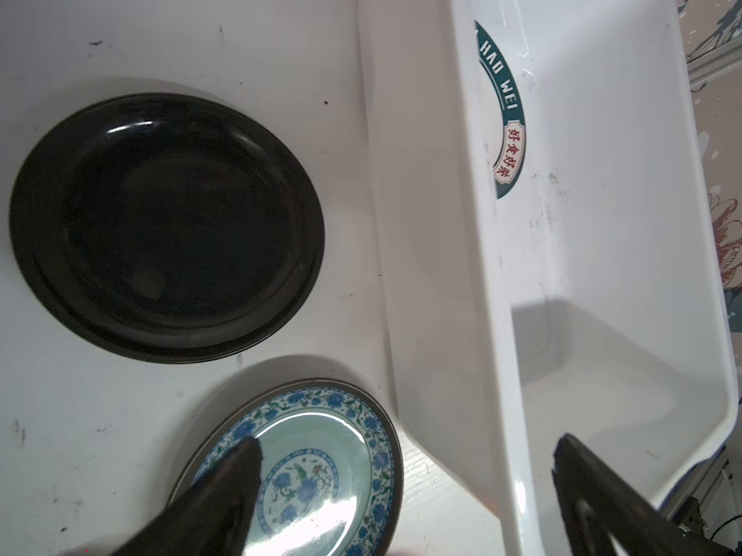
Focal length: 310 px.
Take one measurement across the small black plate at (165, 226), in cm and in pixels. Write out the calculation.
True span ≈ 14.5 cm
Edges: (166, 93), (166, 363)
Span in pixels = 363 - 93 = 270 px
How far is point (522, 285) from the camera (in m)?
0.362
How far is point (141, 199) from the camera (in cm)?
18.2
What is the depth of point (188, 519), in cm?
6.4
